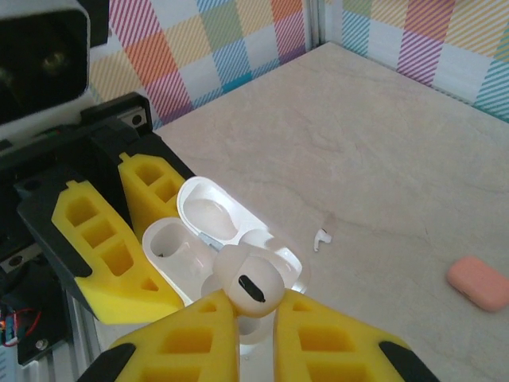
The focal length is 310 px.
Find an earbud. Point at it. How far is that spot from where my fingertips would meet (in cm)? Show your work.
Where the fingertips would meet: pixel (255, 310), depth ≈ 9.3 cm
Earbud: pixel (251, 282), depth ≈ 8.1 cm
Ahead = object depth - fingertip depth = 8.1 - 9.3 = -1.2 cm
Right of the fingertips ≈ -0.1 cm
Down from the fingertips ≈ -1.2 cm
Distance = sqrt(ahead^2 + right^2 + down^2) = sqrt((-1.2)^2 + (-0.1)^2 + (-1.2)^2) = 1.7 cm
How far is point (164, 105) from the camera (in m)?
0.733
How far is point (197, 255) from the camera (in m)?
0.121
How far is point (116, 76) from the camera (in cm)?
64.1
